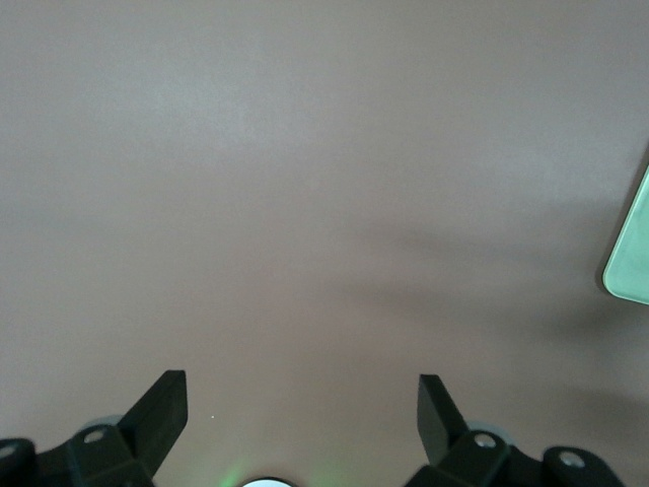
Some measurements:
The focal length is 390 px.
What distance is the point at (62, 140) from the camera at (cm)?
roughly 58 cm

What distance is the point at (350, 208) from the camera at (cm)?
roughly 60 cm

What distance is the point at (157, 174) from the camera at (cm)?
roughly 59 cm

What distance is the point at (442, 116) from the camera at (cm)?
roughly 57 cm

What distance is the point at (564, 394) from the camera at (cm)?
roughly 65 cm

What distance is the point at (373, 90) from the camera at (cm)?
roughly 56 cm

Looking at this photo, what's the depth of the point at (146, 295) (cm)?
roughly 63 cm

